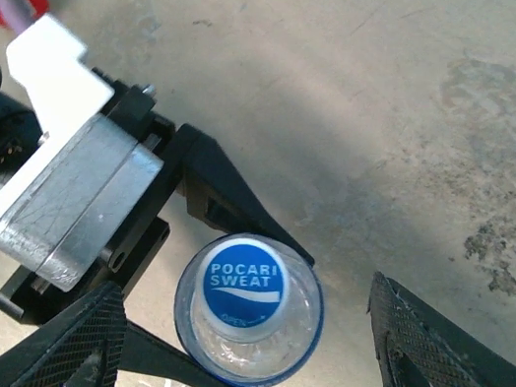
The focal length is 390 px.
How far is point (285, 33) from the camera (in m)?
0.40
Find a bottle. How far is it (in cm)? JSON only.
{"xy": [250, 297], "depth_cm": 11.5}
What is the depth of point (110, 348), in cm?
8.7
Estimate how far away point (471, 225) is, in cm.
28.3
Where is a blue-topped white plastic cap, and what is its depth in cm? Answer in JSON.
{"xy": [243, 274], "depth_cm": 11.8}
